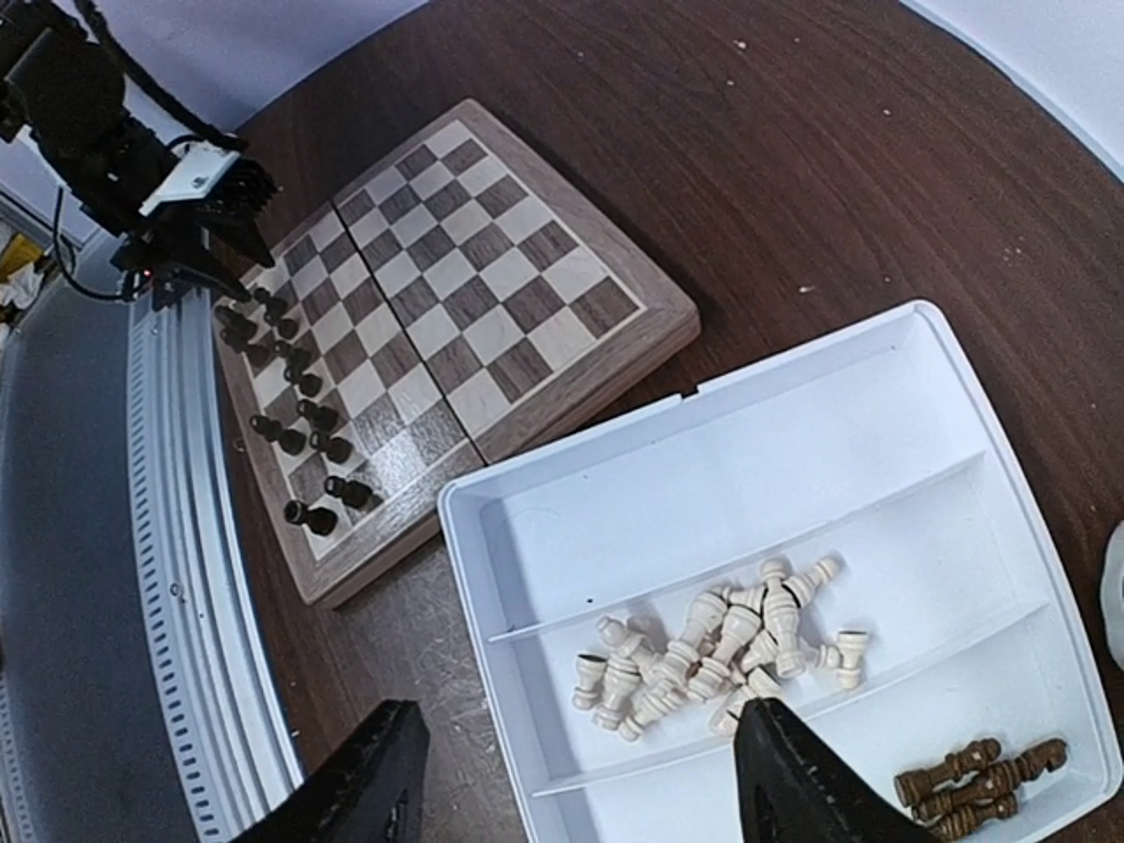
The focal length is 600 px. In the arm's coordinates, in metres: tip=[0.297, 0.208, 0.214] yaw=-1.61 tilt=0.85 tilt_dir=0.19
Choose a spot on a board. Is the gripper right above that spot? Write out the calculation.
Board: pixel (475, 311)
Spot straight below the gripper: (676, 685)
Offset right in the picture ≈ -0.107 m
Offset up in the picture ≈ 0.215 m
Picture right, in the arm's axes = (cos(yaw), sin(yaw)) = (cos(-1.61), sin(-1.61)) = (-0.039, -0.999)
Picture up, in the arm's axes = (-sin(yaw), cos(yaw)) = (0.999, -0.039)
Move = offset right × picture right + offset up × picture up = -0.107 × (-0.039, -0.999) + 0.215 × (0.999, -0.039) = (0.219, 0.099) m
Goal = tip + move = (0.297, 0.208) + (0.219, 0.099) = (0.516, 0.307) m
Distance to move = √(0.219² + 0.099²) = 0.240 m
Lined up (within 0.02 m)? 0.240 ≥ 0.02, so no
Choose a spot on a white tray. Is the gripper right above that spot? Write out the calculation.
White tray: pixel (856, 446)
Spot straight below the gripper: (676, 685)
Offset right in the picture ≈ 0.100 m
Offset up in the picture ≈ 0.111 m
Picture right, in the arm's axes = (cos(yaw), sin(yaw)) = (cos(-1.61), sin(-1.61)) = (-0.039, -0.999)
Picture up, in the arm's axes = (-sin(yaw), cos(yaw)) = (0.999, -0.039)
Move = offset right × picture right + offset up × picture up = 0.100 × (-0.039, -0.999) + 0.111 × (0.999, -0.039) = (0.107, -0.104) m
Goal = tip + move = (0.297, 0.208) + (0.107, -0.104) = (0.404, 0.104) m
Distance to move = √(0.107² + (-0.104)²) = 0.149 m
Lined up (within 0.02 m)? 0.149 ≥ 0.02, so no
